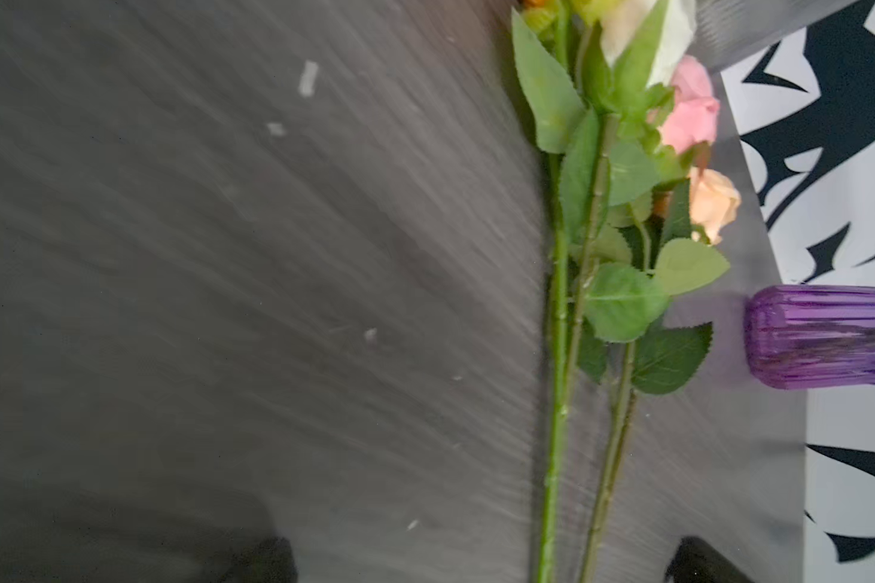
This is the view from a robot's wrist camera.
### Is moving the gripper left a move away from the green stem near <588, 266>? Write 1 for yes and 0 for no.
1

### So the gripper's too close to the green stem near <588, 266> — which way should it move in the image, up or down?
down

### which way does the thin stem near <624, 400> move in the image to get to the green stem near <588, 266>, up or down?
up

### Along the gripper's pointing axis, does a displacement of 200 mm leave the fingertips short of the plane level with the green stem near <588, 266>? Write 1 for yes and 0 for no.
0

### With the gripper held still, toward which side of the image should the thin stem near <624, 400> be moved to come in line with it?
left

